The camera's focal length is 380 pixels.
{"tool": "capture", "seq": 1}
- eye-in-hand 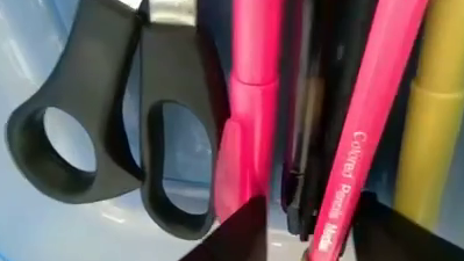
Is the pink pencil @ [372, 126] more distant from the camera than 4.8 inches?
No.
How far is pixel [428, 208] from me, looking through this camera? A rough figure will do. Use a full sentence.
In this image, the depth of pixel [428, 208] is roughly 3 inches.
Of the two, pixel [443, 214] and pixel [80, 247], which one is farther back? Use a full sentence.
Of pixel [443, 214] and pixel [80, 247], the one with the larger depth is pixel [80, 247].
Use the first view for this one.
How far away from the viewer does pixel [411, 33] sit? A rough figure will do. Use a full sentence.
Seen from the camera, pixel [411, 33] lies at a depth of 3 inches.
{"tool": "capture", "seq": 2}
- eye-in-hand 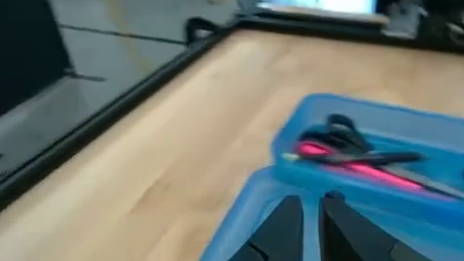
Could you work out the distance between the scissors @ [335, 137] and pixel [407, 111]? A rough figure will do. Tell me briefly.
From the scissors @ [335, 137] to pixel [407, 111] it is 3 inches.
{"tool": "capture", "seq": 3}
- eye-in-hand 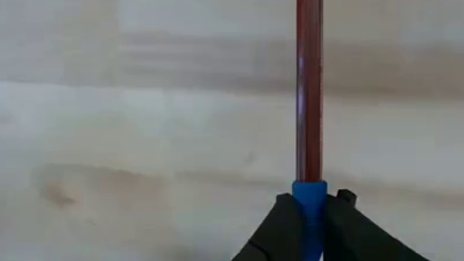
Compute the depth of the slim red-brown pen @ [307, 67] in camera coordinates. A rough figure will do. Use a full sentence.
In camera coordinates, the slim red-brown pen @ [307, 67] has a depth of 4 inches.
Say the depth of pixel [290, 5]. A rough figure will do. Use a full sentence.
Seen from the camera, pixel [290, 5] lies at a depth of 6 inches.
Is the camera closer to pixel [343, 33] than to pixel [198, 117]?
Yes.
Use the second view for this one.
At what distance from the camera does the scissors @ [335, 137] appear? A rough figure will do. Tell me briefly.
From the lens, the scissors @ [335, 137] are about 16 inches away.
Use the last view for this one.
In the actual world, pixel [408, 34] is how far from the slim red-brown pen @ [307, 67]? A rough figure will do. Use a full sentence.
The distance of pixel [408, 34] from the slim red-brown pen @ [307, 67] is about 3 inches.
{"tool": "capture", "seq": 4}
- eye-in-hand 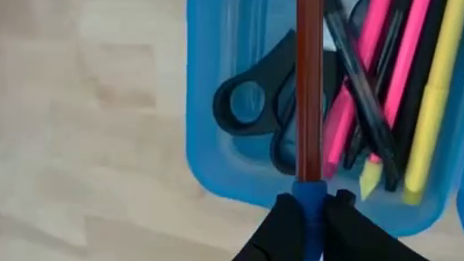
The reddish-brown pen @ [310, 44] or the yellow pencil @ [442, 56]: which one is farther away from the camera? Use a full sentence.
For the reddish-brown pen @ [310, 44] versus the yellow pencil @ [442, 56], the deeper object is the yellow pencil.
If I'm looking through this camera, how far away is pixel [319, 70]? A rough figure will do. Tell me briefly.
Pixel [319, 70] lies at roughly 4 inches from the camera.
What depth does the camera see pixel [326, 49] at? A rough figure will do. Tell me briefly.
Pixel [326, 49] appears at a camera distance of 8 inches.
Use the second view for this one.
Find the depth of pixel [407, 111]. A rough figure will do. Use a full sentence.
Seen from the camera, pixel [407, 111] lies at a depth of 16 inches.
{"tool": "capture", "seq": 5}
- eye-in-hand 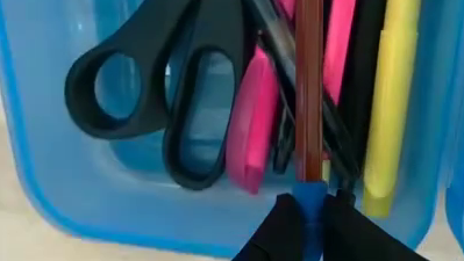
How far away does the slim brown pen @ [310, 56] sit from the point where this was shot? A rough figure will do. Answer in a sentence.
The distance between the camera and the slim brown pen @ [310, 56] comes out to 4 inches.
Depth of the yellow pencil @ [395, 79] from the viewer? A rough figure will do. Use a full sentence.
The distance from the camera to the yellow pencil @ [395, 79] is 5 inches.
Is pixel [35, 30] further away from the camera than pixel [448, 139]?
Yes.
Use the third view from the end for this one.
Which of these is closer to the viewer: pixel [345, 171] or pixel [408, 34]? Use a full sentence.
In the comparison between pixel [345, 171] and pixel [408, 34], the closer to the camera is pixel [408, 34].
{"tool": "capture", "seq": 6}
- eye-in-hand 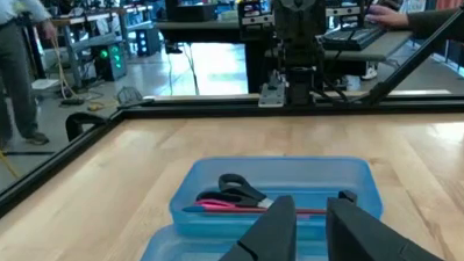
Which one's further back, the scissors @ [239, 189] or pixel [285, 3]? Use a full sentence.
Given the scissors @ [239, 189] and pixel [285, 3], the farther one from the lens is pixel [285, 3].
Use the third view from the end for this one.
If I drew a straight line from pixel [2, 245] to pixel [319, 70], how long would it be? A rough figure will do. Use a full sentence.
Pixel [319, 70] lies at a distance from pixel [2, 245] of about 17 inches.
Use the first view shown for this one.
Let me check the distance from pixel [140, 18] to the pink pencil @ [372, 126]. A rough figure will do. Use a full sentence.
Measured in 3D, the distance from pixel [140, 18] to the pink pencil @ [372, 126] is 2 inches.
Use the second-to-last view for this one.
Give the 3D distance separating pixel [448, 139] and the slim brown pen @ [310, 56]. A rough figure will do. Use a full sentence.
The segment joining pixel [448, 139] and the slim brown pen @ [310, 56] has a length of 3 inches.
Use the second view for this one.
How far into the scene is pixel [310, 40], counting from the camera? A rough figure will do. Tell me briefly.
Pixel [310, 40] appears at a camera distance of 28 inches.
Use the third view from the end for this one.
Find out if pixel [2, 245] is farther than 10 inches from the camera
Yes.
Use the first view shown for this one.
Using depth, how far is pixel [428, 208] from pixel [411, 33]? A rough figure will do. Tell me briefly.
distance from pixel [428, 208] to pixel [411, 33] is roughly 2 inches
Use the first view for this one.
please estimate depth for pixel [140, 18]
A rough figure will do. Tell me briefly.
From the lens, pixel [140, 18] is about 4 inches away.
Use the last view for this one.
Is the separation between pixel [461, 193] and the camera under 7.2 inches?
No.
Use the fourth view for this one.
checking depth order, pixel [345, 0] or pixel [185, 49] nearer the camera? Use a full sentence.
Between pixel [345, 0] and pixel [185, 49], the one closer to the camera is pixel [345, 0].
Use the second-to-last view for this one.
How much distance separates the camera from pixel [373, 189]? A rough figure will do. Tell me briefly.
The depth of pixel [373, 189] is 5 inches.
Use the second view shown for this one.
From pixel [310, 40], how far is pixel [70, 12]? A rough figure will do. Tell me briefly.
Straight-line distance, pixel [310, 40] to pixel [70, 12]: 150 inches.
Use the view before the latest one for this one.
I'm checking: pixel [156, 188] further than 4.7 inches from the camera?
Yes.
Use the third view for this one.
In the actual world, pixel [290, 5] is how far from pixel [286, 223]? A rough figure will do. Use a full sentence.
The segment joining pixel [290, 5] and pixel [286, 223] has a length of 4 inches.
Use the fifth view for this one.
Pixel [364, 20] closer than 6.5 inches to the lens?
Yes.
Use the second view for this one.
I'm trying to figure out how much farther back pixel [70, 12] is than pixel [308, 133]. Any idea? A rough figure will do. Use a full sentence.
Pixel [70, 12] sits deeper in the scene than pixel [308, 133], by 139 inches.
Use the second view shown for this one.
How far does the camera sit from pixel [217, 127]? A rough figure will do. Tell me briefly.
The camera is separated from pixel [217, 127] by 19 inches.
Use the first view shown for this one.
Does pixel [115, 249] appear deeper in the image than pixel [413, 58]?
Yes.
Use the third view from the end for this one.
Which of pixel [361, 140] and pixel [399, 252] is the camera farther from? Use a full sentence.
Of pixel [361, 140] and pixel [399, 252], the one sitting further away is pixel [361, 140].
